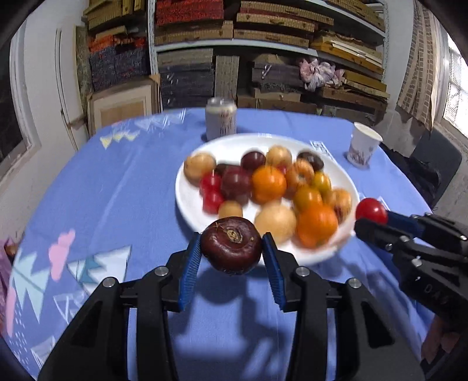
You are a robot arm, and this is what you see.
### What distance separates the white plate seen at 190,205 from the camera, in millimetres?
203 mm

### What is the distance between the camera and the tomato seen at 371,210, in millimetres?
113 mm

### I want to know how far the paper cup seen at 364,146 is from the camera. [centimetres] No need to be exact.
29 cm

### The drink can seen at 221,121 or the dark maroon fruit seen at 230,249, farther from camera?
the drink can

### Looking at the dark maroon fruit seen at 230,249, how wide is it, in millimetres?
38 mm

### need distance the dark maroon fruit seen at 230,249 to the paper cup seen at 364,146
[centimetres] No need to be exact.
35 cm

